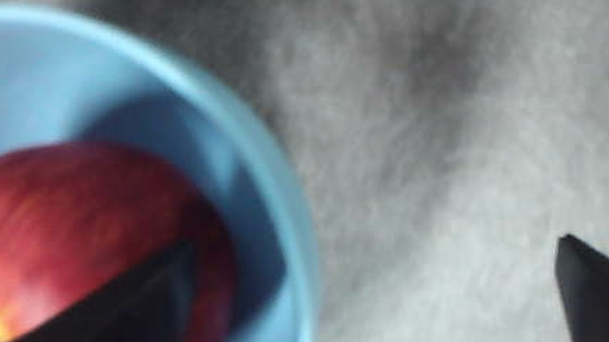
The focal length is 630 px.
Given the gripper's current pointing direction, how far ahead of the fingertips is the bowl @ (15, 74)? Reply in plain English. Roughly 4.3 cm ahead of the tips.
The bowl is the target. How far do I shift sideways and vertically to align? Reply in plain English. Shift it 8.9 cm to the left and 2.4 cm up.
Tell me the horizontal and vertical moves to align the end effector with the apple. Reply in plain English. Roughly 6.0 cm to the left and 1.2 cm up.
